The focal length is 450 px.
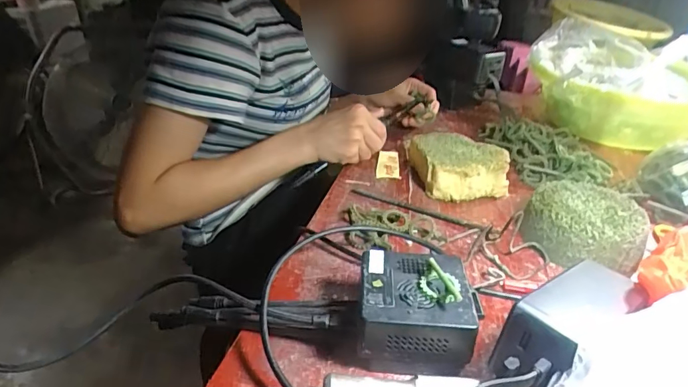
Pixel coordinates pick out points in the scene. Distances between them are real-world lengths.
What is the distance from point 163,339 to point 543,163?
1166 millimetres

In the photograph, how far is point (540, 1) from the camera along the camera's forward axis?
1.20 m

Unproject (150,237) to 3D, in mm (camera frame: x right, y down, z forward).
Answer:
(-770, 173, 1806)

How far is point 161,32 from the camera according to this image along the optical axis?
1.569ft

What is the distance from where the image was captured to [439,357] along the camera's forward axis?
0.30 metres

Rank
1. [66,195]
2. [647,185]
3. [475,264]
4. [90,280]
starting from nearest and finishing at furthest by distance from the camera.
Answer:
[475,264]
[647,185]
[90,280]
[66,195]

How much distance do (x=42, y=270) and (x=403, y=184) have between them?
150.4 centimetres

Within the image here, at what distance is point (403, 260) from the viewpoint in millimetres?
347

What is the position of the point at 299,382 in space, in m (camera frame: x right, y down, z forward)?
(-0.030, 0.127, 0.305)

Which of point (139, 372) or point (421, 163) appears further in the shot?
point (139, 372)

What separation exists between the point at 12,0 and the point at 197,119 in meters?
1.93

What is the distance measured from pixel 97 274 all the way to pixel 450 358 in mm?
1559

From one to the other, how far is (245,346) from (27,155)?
6.807 ft

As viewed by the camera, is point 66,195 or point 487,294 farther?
point 66,195

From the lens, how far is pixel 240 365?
1.030 ft

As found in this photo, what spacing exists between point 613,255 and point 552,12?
39.66 inches

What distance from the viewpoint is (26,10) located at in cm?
189.0

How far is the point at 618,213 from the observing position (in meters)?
0.43

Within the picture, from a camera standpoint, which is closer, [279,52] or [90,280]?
[279,52]

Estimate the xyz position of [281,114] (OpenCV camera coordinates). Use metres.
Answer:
(-0.084, -0.108, 0.617)

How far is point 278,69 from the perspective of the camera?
59.5cm

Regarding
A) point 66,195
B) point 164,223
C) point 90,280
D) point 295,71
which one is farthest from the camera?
point 66,195

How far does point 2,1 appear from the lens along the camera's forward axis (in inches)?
72.56
